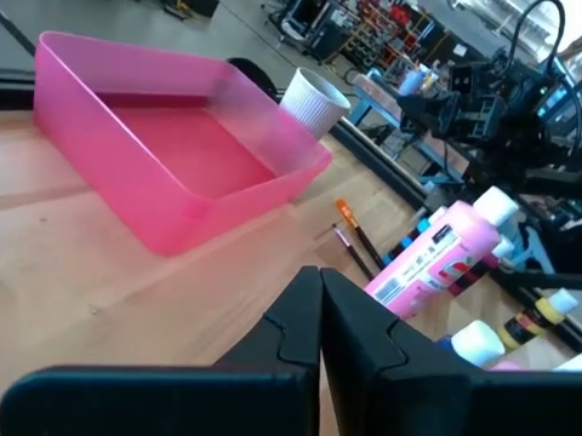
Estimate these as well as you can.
Is the spot at (161, 80) nearer than 17 centimetres to the camera or not?
no
What's the depth to the spot at (424, 332)? I need it in centimeters. Number only.
43
If you stretched a string from the spot at (424, 332) straight to the spot at (16, 29), how long would it be? I need it in centimeters. Number only.
252
What is the distance between the camera and the spot at (16, 29)? I need it in centimeters. Number only.
202
How far from the camera would you say the spot at (431, 321) is? I need it in centimeters. Number only.
46
